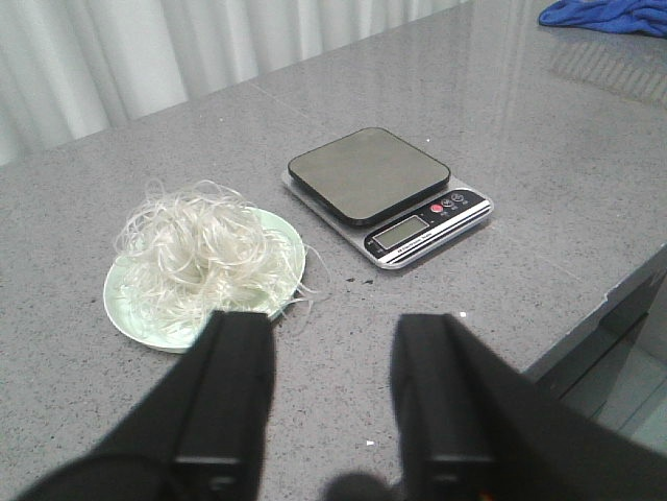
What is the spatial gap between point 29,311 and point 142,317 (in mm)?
122

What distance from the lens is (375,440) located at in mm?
356

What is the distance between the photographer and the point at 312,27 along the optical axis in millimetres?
886

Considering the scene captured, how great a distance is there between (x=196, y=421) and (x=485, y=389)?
4.7 centimetres

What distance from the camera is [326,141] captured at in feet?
2.217

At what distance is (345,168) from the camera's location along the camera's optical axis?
55.4cm

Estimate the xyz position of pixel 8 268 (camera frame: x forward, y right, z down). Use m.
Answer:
(0.525, -0.332, 0.042)

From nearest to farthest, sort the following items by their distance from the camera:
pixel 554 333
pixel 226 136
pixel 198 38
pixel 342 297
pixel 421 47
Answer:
pixel 554 333
pixel 342 297
pixel 226 136
pixel 198 38
pixel 421 47

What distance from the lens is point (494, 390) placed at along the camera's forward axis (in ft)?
0.275

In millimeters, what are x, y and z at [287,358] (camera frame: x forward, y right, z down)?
(414, -38, 106)

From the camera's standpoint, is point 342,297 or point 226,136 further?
point 226,136

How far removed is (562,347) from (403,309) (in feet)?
0.424

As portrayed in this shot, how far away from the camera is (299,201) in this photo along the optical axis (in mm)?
574

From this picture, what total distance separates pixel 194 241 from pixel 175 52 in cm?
45.6

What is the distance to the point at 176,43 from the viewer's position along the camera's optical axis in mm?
763

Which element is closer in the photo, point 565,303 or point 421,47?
point 565,303

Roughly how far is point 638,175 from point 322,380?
1.383ft

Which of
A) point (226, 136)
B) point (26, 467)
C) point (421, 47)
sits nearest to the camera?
point (26, 467)

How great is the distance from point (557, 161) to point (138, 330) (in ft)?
1.590

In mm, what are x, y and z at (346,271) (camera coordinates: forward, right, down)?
(484, 11, 42)

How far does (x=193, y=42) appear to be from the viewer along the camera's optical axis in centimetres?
79.1

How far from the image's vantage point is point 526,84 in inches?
30.00

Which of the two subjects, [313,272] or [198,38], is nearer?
[313,272]
